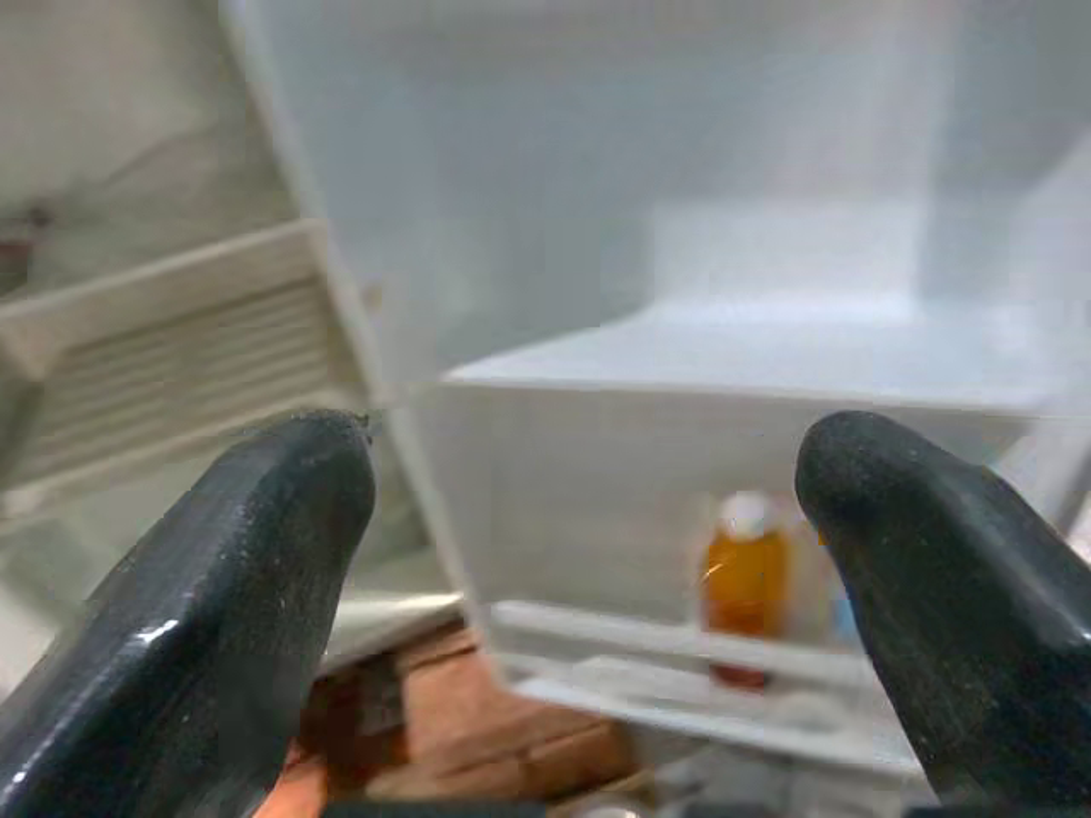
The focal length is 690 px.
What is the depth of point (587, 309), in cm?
40.6
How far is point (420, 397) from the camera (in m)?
0.407
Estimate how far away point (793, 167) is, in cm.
33.8
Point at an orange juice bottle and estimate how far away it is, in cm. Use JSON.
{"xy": [744, 583], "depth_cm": 49.6}
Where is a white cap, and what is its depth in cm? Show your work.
Position in the image: (747, 512)
Endpoints: (720, 515), (776, 515)
Size in pixels = 776 - 720 = 56 px
Physical size: about 3.9 cm
Depth = focal length * physical size / size in pixels = 690 * 3.9 / 56 = 48.1 cm
